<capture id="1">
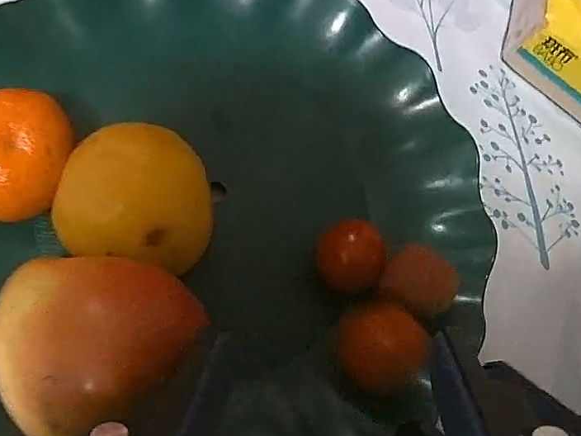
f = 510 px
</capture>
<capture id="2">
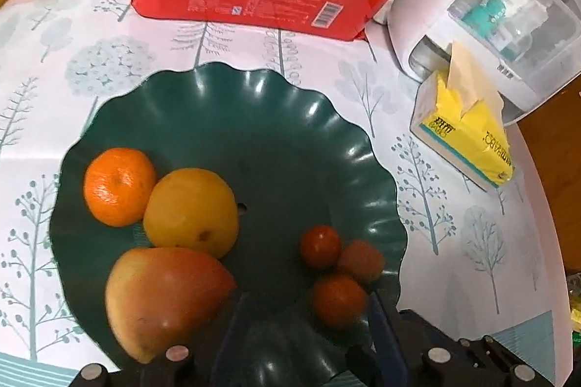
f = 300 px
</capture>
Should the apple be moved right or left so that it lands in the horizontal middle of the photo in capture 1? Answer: Right.
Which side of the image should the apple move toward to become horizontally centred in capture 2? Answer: Right.
